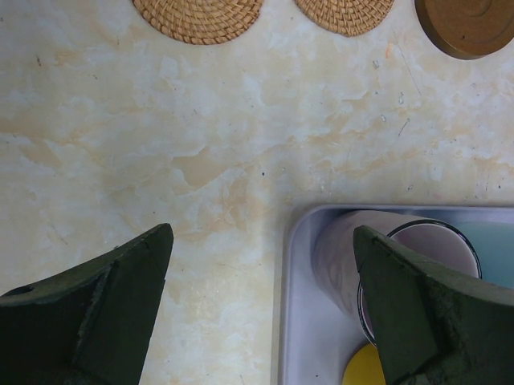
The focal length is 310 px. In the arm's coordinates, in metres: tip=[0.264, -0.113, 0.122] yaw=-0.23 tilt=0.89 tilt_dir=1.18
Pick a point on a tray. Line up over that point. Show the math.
Tray: pixel (320, 338)
Spot straight below the gripper: (238, 217)
Gap right in the picture ~ 0.073 m
Gap up in the picture ~ -0.108 m
Picture right, in the arm's axes = (cos(yaw), sin(yaw)) = (cos(-0.23), sin(-0.23)) = (0.974, -0.228)
Picture up, in the arm's axes = (-sin(yaw), cos(yaw)) = (0.228, 0.974)
Move = gap right * picture right + gap up * picture up = 0.073 * (0.974, -0.228) + (-0.108) * (0.228, 0.974) = (0.046, -0.122) m
New position = tip + move = (0.264, -0.113) + (0.046, -0.122) = (0.310, -0.235) m
Distance to move = sqrt(0.046**2 + (-0.122)**2) = 0.130 m
Lined up already (within 0.02 m)? 0.130 >= 0.02, so no
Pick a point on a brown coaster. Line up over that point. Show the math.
Brown coaster: pixel (195, 22)
Spot straight below the gripper: (238, 217)
Gap right in the picture ~ -0.034 m
Gap up in the picture ~ 0.150 m
Picture right, in the arm's axes = (cos(yaw), sin(yaw)) = (cos(-0.23), sin(-0.23)) = (0.974, -0.228)
Picture up, in the arm's axes = (-sin(yaw), cos(yaw)) = (0.228, 0.974)
Move = gap right * picture right + gap up * picture up = -0.034 * (0.974, -0.228) + 0.150 * (0.228, 0.974) = (0.001, 0.154) m
New position = tip + move = (0.264, -0.113) + (0.001, 0.154) = (0.265, 0.041) m
Distance to move = sqrt(0.001**2 + 0.154**2) = 0.154 m
Lined up already (within 0.02 m)? 0.154 >= 0.02, so no
